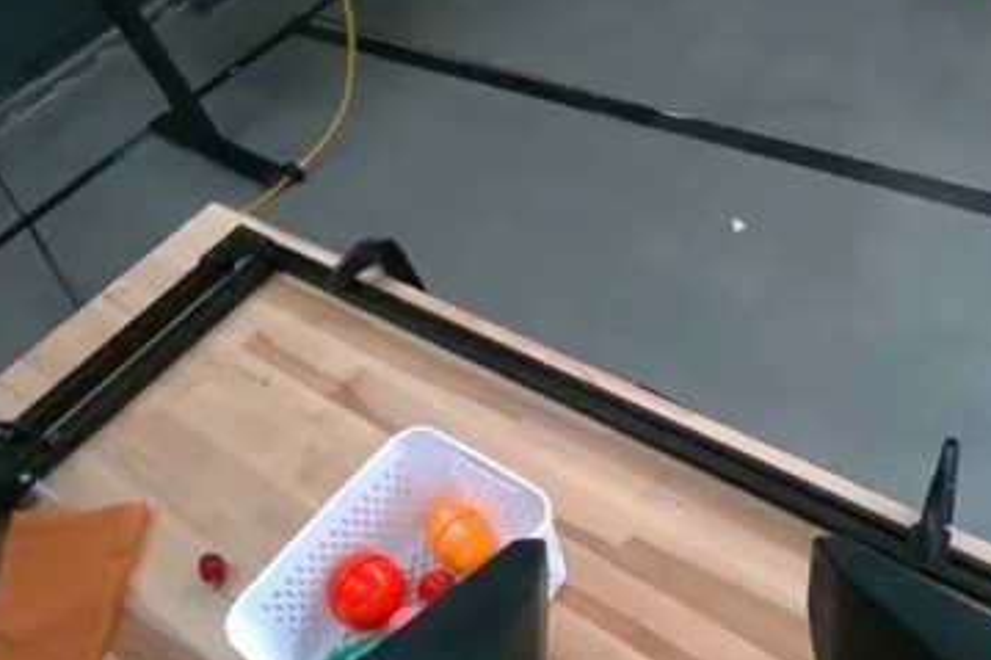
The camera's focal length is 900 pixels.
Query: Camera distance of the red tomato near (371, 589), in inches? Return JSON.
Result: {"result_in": 24.3}
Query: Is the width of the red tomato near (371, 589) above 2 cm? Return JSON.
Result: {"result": true}
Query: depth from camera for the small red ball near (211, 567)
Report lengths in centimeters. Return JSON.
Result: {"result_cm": 70.5}
